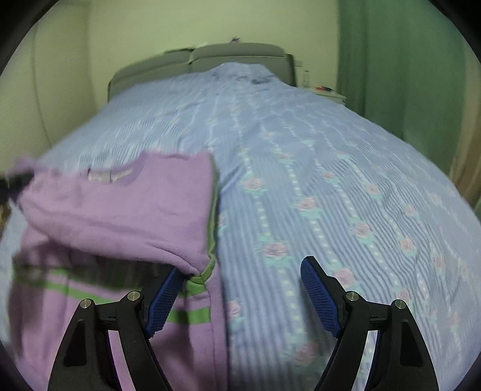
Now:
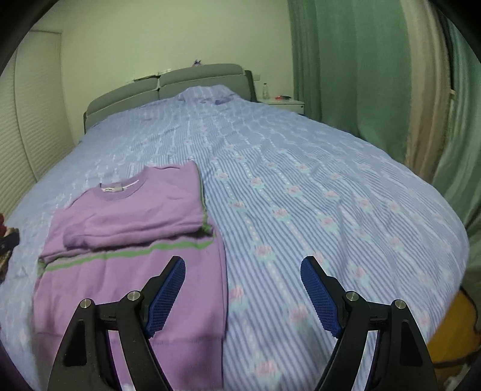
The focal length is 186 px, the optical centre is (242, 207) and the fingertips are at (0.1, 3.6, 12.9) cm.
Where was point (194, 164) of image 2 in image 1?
[211, 157]
